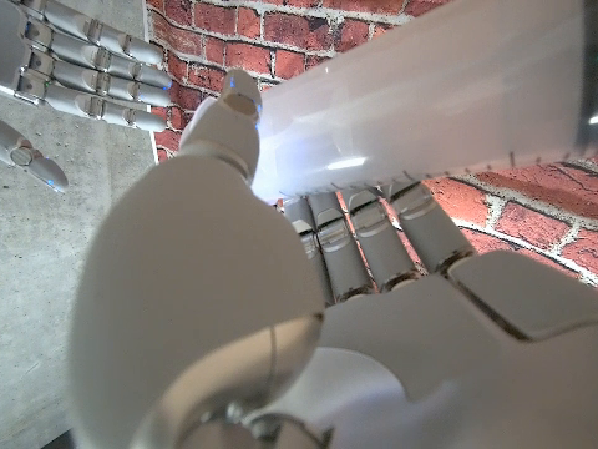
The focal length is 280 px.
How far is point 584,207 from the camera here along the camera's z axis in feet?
1.184

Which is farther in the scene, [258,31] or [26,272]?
[26,272]

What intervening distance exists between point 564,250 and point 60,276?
4.128 ft

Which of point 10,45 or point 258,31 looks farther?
point 258,31

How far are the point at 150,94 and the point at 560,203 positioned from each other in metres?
0.531

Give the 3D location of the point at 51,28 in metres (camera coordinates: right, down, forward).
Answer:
(-0.210, -0.154, 0.256)

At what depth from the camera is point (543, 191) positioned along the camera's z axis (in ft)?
1.267

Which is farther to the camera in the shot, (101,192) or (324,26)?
(101,192)

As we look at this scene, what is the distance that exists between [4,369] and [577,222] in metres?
1.440

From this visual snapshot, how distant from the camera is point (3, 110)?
66.9 centimetres

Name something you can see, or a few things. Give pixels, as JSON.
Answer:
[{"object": "syringe", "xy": [424, 106]}]

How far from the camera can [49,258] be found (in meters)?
0.868

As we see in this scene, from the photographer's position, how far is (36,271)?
0.857 metres

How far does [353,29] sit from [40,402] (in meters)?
1.456

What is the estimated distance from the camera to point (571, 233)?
370mm

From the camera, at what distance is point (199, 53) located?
0.856 m

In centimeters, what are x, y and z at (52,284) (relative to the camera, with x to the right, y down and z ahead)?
(-75.6, 17.3, 90.5)

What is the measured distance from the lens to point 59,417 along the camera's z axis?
3.602ft
